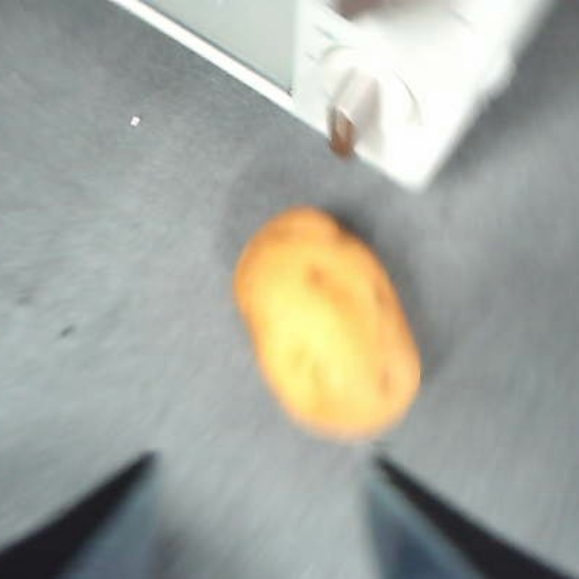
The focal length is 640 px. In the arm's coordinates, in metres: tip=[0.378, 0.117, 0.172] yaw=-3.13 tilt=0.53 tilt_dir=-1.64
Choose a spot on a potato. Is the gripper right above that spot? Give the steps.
Potato: pixel (317, 300)
Spot straight below the gripper: (246, 455)
Error right in the image ~ 0.024 m
Error up in the image ~ 0.060 m
Image right, in the arm's axes = (cos(yaw), sin(yaw)) = (cos(-3.13), sin(-3.13)) = (-1.000, -0.012)
Image up, in the arm's axes = (-sin(yaw), cos(yaw)) = (0.012, -1.000)
Move = error right * image right + error up * image up = 0.024 * (-1.000, -0.012) + 0.060 * (0.012, -1.000) = (-0.023, -0.060) m
New position = tip + move = (0.378, 0.117) + (-0.023, -0.060) = (0.355, 0.057) m
Distance to move = sqrt((-0.023)**2 + (-0.060)**2) = 0.064 m
Lined up (within 0.02 m)? 0.064 >= 0.02, so no
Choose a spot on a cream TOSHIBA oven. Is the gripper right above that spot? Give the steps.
Cream TOSHIBA oven: pixel (390, 78)
Spot straight below the gripper: (246, 455)
Error right in the image ~ 0.041 m
Error up in the image ~ 0.123 m
Image right, in the arm's axes = (cos(yaw), sin(yaw)) = (cos(-3.13), sin(-3.13)) = (-1.000, -0.012)
Image up, in the arm's axes = (-sin(yaw), cos(yaw)) = (0.012, -1.000)
Move = error right * image right + error up * image up = 0.041 * (-1.000, -0.012) + 0.123 * (0.012, -1.000) = (-0.040, -0.123) m
New position = tip + move = (0.378, 0.117) + (-0.040, -0.123) = (0.338, -0.006) m
Distance to move = sqrt((-0.040)**2 + (-0.123)**2) = 0.129 m
Lined up (within 0.02 m)? 0.129 >= 0.02, so no
